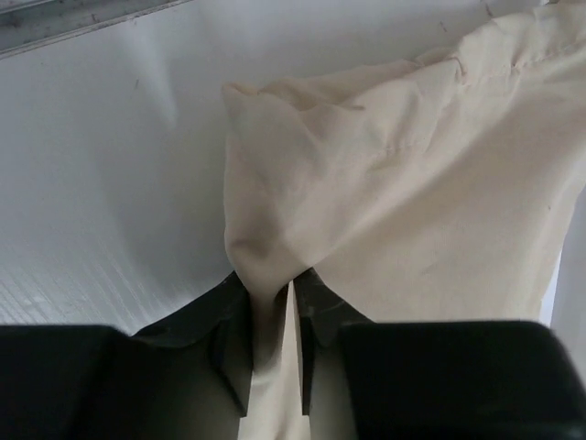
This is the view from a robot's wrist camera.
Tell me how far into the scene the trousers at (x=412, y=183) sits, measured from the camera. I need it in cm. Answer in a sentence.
Seen from the camera, the trousers at (x=412, y=183) lies at a depth of 16.4 centimeters.
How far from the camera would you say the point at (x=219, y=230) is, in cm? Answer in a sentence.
The point at (x=219, y=230) appears at a camera distance of 14.0 centimeters.
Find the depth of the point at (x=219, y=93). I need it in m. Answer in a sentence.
The camera sees the point at (x=219, y=93) at a depth of 0.123 meters.
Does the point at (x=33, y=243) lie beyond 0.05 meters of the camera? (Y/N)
Y
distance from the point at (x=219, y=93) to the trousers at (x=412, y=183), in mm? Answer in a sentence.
The 3D distance between the point at (x=219, y=93) and the trousers at (x=412, y=183) comes to 94 millimeters.
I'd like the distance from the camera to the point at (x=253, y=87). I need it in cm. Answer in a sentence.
The distance from the camera to the point at (x=253, y=87) is 12.8 centimeters.
